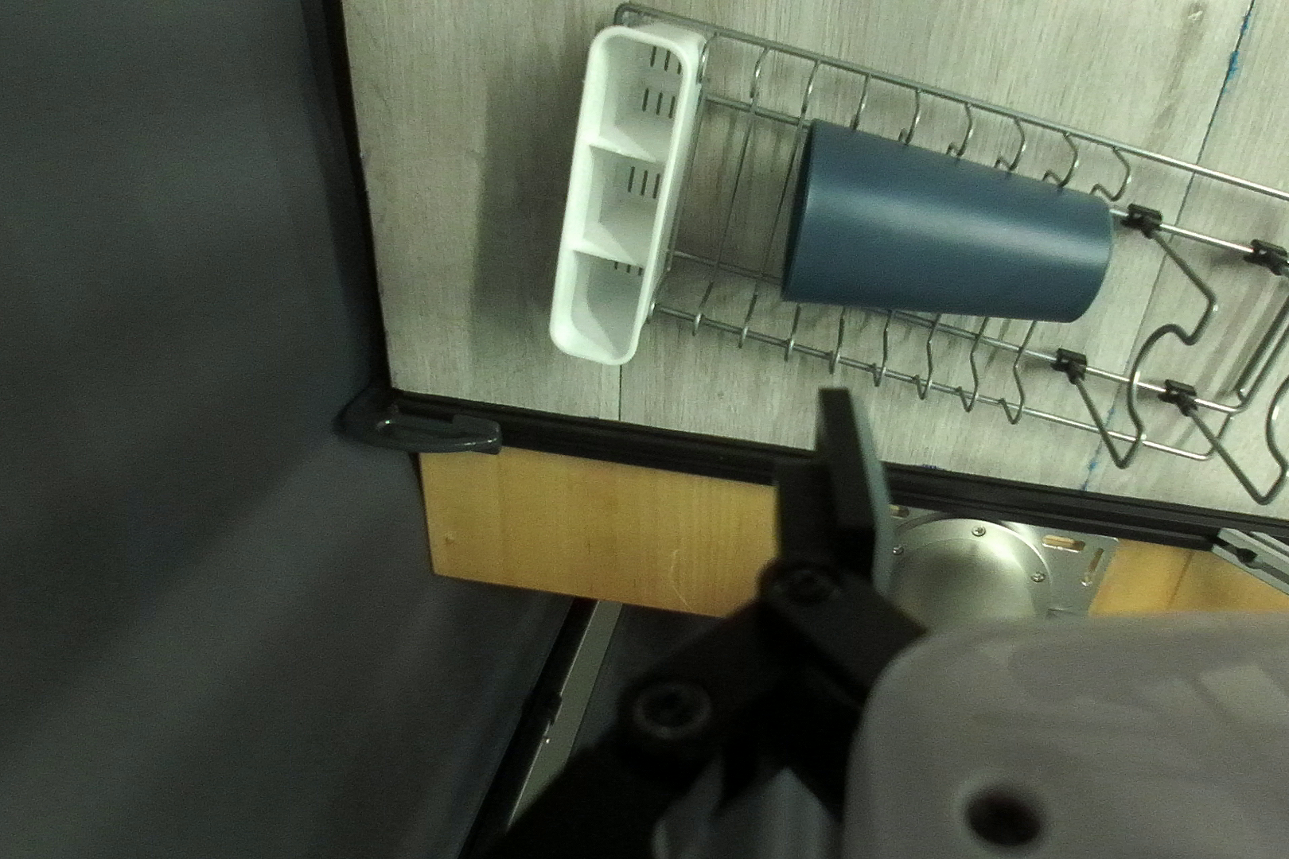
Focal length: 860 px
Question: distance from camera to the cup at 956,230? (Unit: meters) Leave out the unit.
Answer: 0.399

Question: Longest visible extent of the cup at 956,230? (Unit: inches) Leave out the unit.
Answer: 6.1

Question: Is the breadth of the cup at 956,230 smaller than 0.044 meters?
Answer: no

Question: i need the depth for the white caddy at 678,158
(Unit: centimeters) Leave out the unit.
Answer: 40.6

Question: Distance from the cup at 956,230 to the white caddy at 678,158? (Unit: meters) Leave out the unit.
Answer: 0.135

